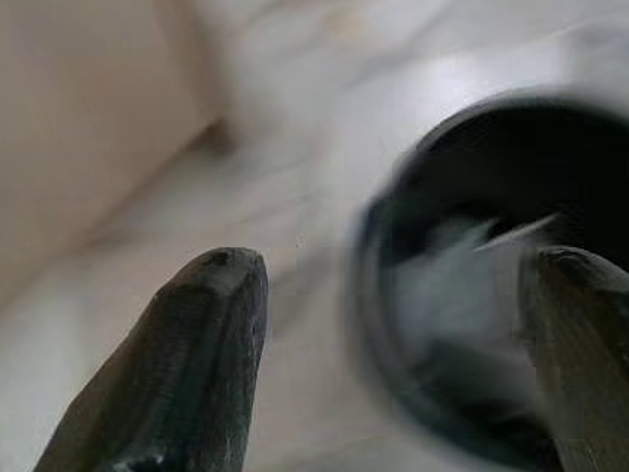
What is the depth value of the surface at (62, 20)? about 414 millimeters
What's the depth of the surface at (553, 12) in this frame? about 809 millimeters
How far is the surface at (463, 140) to the surface at (342, 114)? about 337 millimeters
dist the surface at (283, 176) to the surface at (553, 12)? about 434 millimeters
